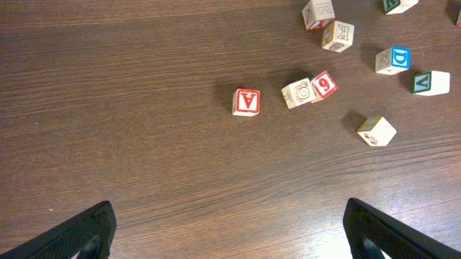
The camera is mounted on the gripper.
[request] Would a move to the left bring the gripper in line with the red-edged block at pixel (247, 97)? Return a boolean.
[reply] False
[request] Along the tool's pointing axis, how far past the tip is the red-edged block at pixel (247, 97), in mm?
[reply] 213 millimeters forward.
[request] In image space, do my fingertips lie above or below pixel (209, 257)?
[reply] The fingertips appear above pixel (209, 257) in the camera image.
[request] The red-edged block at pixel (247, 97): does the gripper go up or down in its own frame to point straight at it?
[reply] It's down.
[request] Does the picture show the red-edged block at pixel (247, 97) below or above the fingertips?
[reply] In the picture, the red-edged block at pixel (247, 97) is above the fingertips.
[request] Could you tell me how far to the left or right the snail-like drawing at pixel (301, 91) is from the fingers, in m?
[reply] About 0.093 meters to the right.
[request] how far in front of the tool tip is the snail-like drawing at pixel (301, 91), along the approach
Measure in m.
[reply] Approx. 0.228 meters.
